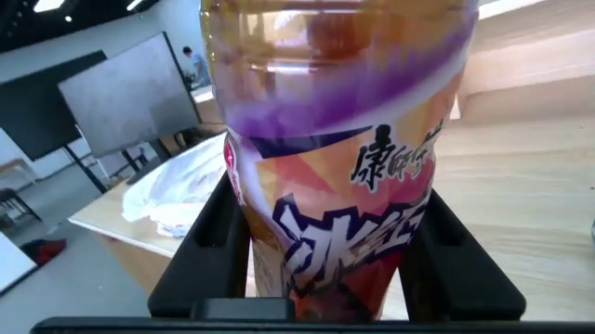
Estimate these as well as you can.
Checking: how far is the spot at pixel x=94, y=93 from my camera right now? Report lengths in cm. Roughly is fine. 106 cm
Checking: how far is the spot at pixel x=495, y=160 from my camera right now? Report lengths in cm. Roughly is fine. 43 cm
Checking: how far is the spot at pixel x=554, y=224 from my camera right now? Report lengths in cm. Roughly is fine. 31 cm
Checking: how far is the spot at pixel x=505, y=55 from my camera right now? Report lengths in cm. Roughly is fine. 54 cm
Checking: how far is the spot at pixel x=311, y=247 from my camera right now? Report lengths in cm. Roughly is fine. 8 cm
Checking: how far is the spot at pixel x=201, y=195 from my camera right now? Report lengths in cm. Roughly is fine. 73 cm
